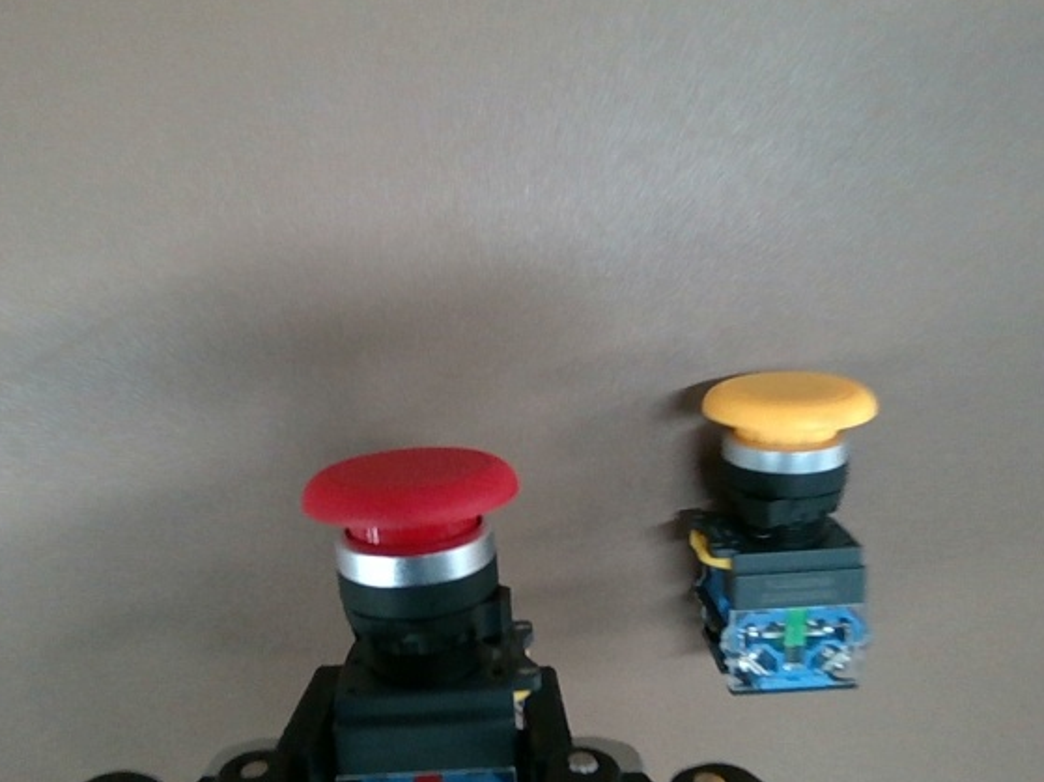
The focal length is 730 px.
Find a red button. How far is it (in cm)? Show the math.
Position in the image: (409, 499)
Endpoints: (303, 501), (508, 501)
Size in the image = 508 − 303 = 205 px
Actual size ≈ 3.6 cm
Depth = focal length × actual size ÷ size in the image = 730 × 3.6 ÷ 205 = 12.8 cm
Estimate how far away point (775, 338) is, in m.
0.188
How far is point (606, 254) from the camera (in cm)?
18.4
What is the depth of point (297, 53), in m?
0.174
